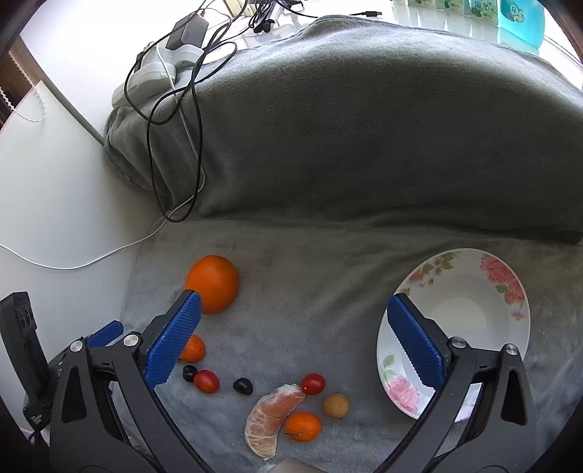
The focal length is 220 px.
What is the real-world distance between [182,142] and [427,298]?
1.068 ft

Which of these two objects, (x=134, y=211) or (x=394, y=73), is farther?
(x=134, y=211)

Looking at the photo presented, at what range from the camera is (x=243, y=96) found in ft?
0.538

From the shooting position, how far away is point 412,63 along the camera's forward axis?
10.3cm

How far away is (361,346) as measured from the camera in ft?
0.654

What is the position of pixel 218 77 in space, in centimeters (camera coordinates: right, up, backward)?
(-6.8, 13.8, -16.0)

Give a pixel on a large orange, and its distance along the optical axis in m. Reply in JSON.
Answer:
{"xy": [213, 282], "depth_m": 0.246}

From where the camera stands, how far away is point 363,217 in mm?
277

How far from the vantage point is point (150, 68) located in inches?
7.18

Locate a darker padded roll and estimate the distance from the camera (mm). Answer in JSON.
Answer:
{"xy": [364, 127], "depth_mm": 164}

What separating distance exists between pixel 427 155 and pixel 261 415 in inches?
11.75

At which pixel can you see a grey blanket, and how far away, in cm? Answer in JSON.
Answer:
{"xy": [328, 291], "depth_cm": 23.8}

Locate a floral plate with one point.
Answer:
[503,284]

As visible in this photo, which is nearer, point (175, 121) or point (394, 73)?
point (394, 73)

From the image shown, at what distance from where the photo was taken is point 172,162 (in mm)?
277

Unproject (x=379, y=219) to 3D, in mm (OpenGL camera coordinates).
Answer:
(108, 13, -268)

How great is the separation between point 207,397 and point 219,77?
0.355 meters

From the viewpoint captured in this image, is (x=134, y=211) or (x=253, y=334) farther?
(x=134, y=211)

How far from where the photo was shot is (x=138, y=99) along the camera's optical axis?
21.0 cm

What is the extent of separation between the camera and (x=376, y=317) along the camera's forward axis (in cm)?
20.9

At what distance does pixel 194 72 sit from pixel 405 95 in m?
0.192
